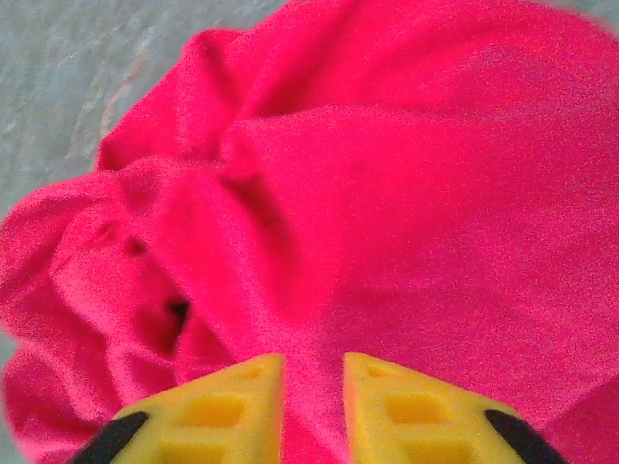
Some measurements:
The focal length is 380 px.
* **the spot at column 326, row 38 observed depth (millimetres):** 166
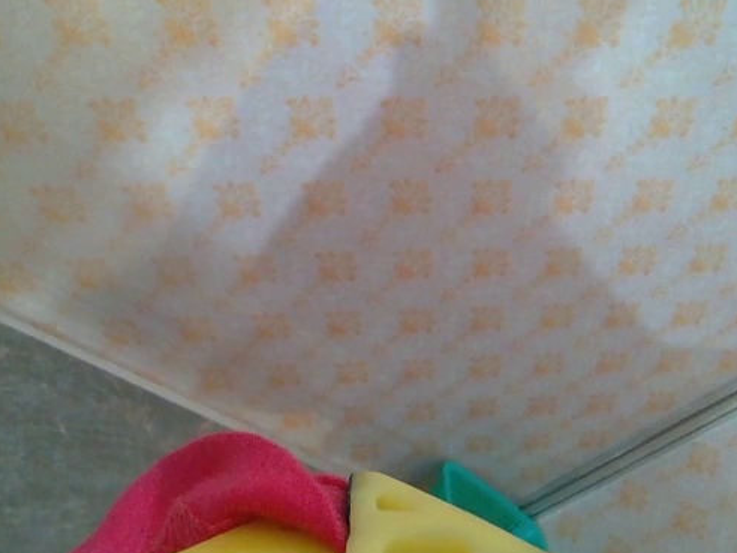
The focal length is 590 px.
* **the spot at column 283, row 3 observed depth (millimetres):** 513
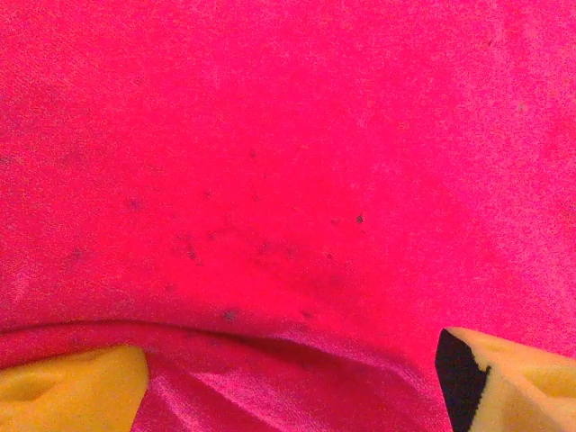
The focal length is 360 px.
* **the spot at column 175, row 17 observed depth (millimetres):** 90
